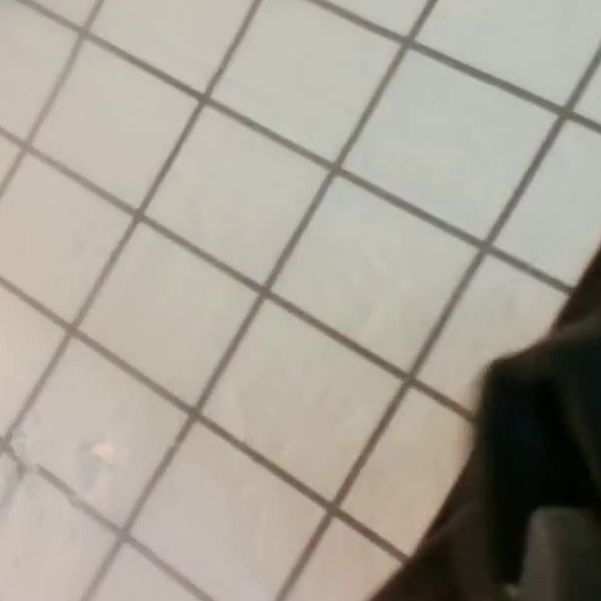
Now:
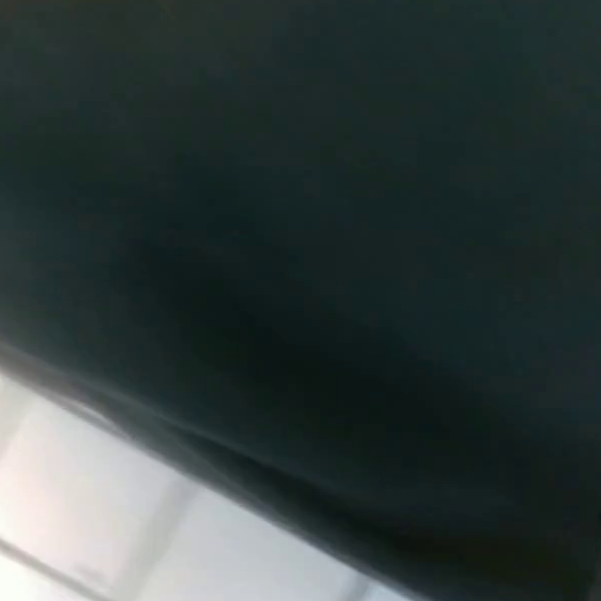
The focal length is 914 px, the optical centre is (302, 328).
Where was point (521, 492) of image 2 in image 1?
out of view
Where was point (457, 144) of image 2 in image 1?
out of view
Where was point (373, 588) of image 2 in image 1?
out of view
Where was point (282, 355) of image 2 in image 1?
out of view
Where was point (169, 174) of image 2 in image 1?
out of view
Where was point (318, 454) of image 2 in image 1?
out of view
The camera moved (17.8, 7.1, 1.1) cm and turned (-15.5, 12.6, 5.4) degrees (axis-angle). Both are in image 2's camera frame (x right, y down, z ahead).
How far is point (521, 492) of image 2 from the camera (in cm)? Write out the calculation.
In image 1: out of view, so can't triangulate
Depth ~ 20.2 cm
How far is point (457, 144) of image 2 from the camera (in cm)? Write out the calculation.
In image 1: out of view, so can't triangulate
Depth ~ 19.4 cm
